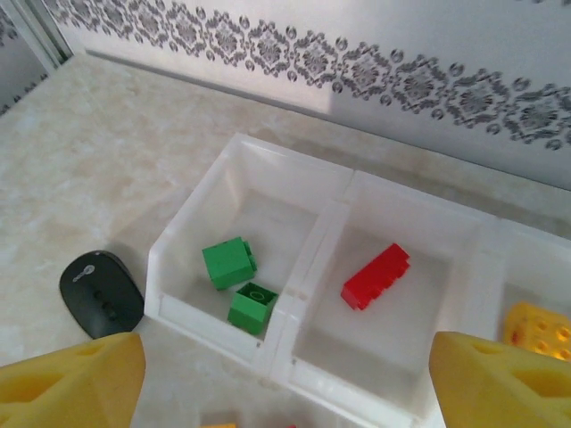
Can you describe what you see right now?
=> I see white open bins on a beige stone-patterned surface, holding green, red and yellow toy bricks, with a small dark rounded object to the left and my yellow gripper fingers at the bottom edges.
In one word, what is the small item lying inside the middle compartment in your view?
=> Brick
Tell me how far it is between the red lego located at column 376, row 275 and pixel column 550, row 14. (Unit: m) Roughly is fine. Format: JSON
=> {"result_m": 0.25}
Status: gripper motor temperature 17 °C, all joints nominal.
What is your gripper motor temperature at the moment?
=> My gripper motor temperature is 17 °C.
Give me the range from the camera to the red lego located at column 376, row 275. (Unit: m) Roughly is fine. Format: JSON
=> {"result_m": 0.30}
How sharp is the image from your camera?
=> It is a little soft and grainy, but the main objects are easy to make out.
